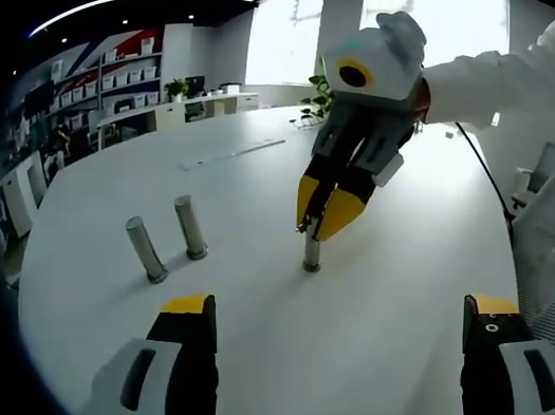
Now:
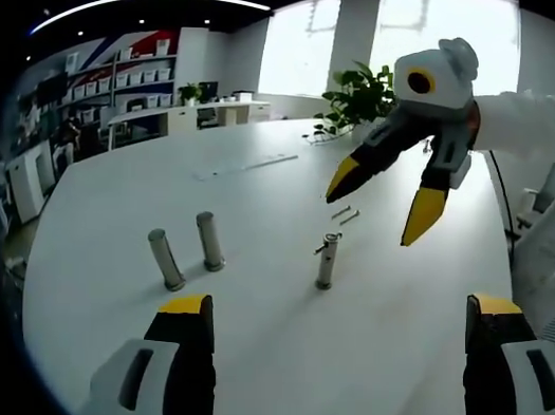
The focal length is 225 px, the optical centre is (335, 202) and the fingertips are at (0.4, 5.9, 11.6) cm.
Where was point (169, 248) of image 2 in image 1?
[148, 238]
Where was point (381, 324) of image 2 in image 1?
[374, 308]
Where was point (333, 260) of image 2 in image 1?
[319, 240]
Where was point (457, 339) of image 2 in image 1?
[455, 333]
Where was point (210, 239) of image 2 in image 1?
[191, 226]
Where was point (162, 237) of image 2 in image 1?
[140, 226]
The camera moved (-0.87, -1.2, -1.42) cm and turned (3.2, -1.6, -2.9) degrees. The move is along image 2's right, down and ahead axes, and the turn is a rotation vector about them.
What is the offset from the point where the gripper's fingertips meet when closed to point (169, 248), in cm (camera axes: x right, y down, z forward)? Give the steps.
Same point in image 1: (148, 238)
Lens distortion: too large to triangulate
Depth by eye ≈ 16.8 cm
Right of the camera ≈ -15.8 cm
Down from the camera ≈ 4.4 cm
Offset = (right, down, depth) − fingertips = (-15.8, 4.4, 16.8) − (0.4, 5.9, 11.6) = (-16.2, -1.5, 5.2) cm
If I closed now, would that point be between the fingertips? no
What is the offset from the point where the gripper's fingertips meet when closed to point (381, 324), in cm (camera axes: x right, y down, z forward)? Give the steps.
Same point in image 1: (374, 308)
Lens distortion: too large to triangulate
Depth by eye ≈ 18.9 cm
Right of the camera ≈ 4.4 cm
Down from the camera ≈ 11.8 cm
Offset = (right, down, depth) − fingertips = (4.4, 11.8, 18.9) − (0.4, 5.9, 11.6) = (4.0, 5.9, 7.3) cm
If I closed now, would that point be between the fingertips? no
